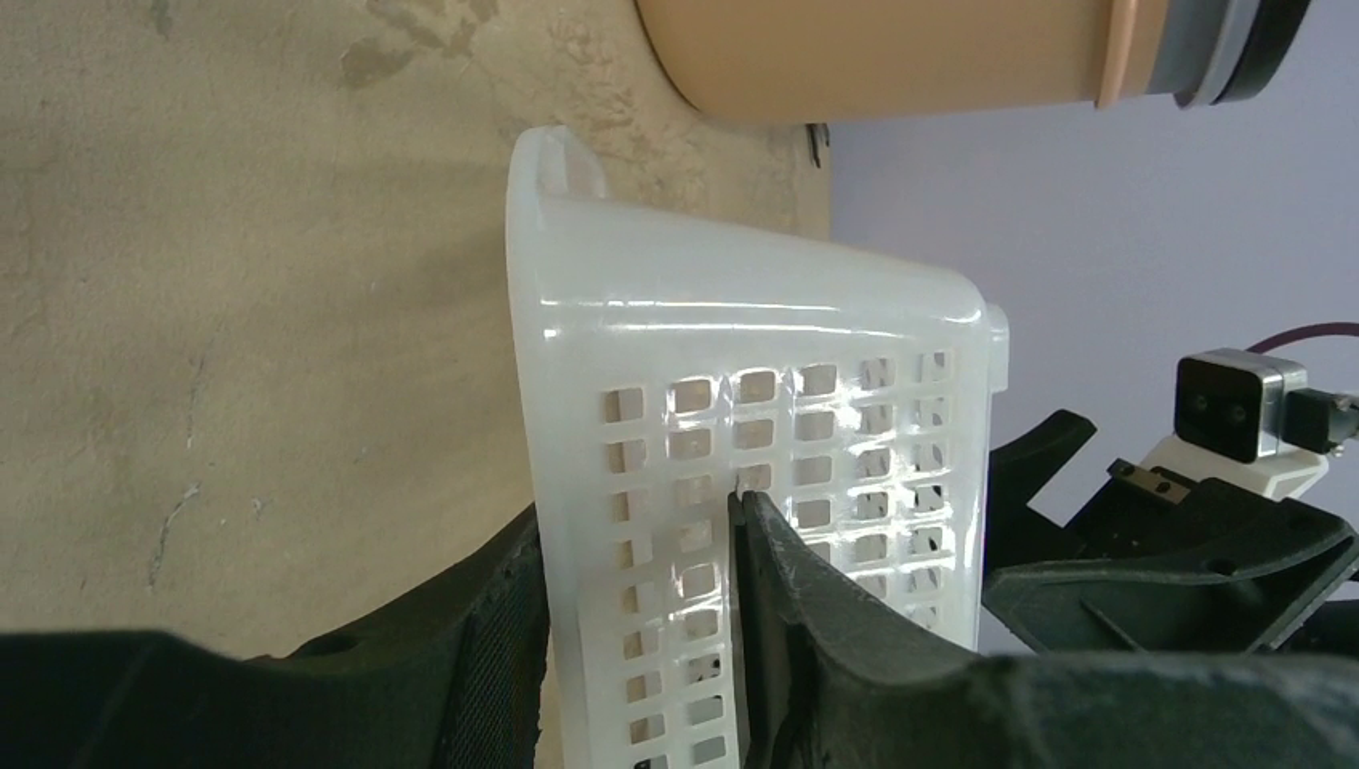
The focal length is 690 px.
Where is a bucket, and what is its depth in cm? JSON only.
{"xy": [766, 60], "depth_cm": 37.0}
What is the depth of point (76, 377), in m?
0.167
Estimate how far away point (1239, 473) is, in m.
0.285
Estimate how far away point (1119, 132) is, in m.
0.612
